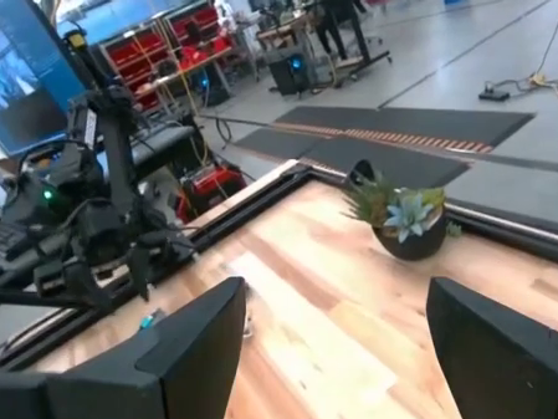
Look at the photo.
The off-center distance of the plant at [403, 218] from the gripper centerline is 12.1 centimetres right.
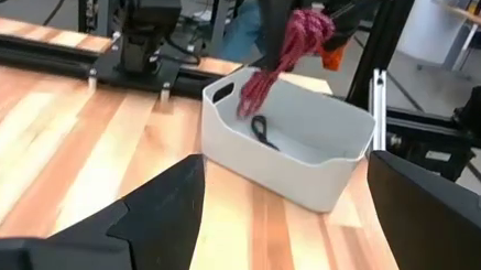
The off-center distance of the white bin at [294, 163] from the gripper centerline is 3.2 centimetres right.
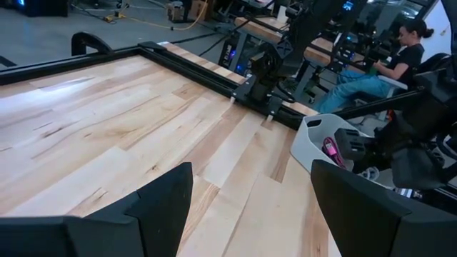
The off-center distance of the tray at [313, 132] from the gripper centerline is 17.5 centimetres right.
